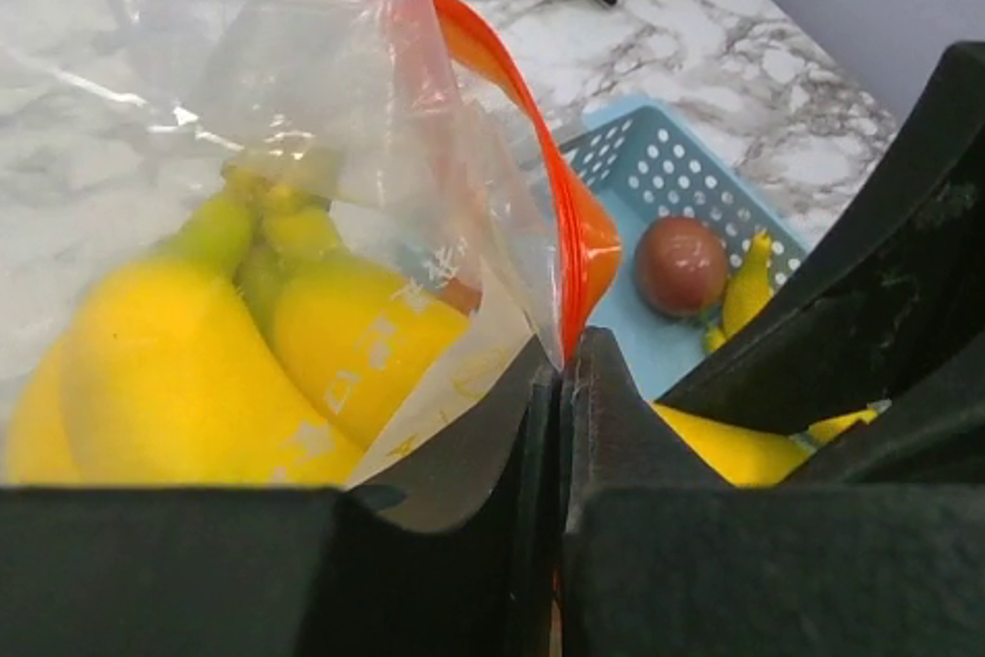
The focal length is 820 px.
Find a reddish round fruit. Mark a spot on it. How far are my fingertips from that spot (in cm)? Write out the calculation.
Where the fingertips would meet: pixel (569, 346), depth ≈ 14.9 cm
Reddish round fruit: pixel (681, 266), depth ≈ 49.7 cm
Forward = object depth - fingertip depth = 49.7 - 14.9 = 34.8 cm
Right of the fingertips ≈ 5.1 cm
Down from the fingertips ≈ -0.6 cm
Total distance = √(forward² + right² + down²) = √(34.8² + 5.1² + (-0.6)²) = 35.2 cm
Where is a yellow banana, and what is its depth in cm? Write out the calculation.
Location: (355, 332)
Edge pixels: (284, 367), (370, 263)
Apparent span = √((370 - 284)² + (367 - 263)²) = 135 px
True span ≈ 2.5 cm
Depth = focal length · true span / apparent span = 820 · 2.5 / 135 = 15.2 cm
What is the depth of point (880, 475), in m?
0.161
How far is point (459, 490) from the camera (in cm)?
7.6
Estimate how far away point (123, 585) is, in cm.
3.1
